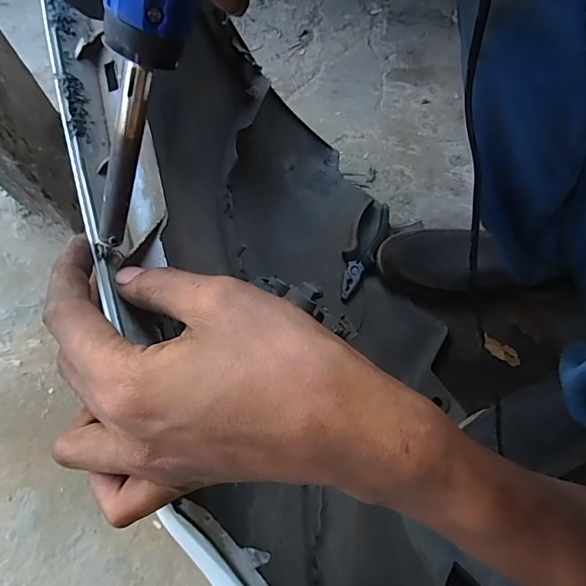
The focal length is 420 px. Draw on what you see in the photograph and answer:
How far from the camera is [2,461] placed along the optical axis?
570 millimetres

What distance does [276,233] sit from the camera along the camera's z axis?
0.63 m

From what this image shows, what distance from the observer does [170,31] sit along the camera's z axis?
0.437 feet

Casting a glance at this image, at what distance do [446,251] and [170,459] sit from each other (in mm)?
531

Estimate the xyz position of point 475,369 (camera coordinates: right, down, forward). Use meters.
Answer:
(0.256, 0.107, 0.587)

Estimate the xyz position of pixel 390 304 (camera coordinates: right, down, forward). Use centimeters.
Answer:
(14.5, 1.7, 62.2)

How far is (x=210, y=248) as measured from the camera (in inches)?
19.67

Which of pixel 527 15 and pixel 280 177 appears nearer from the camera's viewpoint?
pixel 527 15

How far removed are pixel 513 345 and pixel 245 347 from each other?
0.56 meters

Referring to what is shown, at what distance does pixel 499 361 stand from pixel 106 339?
0.57 metres

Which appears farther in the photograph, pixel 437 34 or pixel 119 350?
pixel 437 34

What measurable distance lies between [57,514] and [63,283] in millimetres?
517

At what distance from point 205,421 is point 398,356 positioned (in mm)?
481

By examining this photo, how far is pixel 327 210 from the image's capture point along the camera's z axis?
0.66 metres

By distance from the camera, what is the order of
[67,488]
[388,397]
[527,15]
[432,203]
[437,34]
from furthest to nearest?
[437,34] → [432,203] → [67,488] → [527,15] → [388,397]

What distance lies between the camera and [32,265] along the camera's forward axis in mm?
666

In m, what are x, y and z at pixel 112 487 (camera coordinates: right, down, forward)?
(-0.078, 0.085, 0.182)

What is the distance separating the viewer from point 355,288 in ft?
2.05

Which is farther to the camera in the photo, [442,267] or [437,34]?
[437,34]

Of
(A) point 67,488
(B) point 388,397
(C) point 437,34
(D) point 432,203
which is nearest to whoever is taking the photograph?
(B) point 388,397

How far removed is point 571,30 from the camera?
0.835 ft

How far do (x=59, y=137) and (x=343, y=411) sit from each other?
613mm

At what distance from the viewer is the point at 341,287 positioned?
624mm
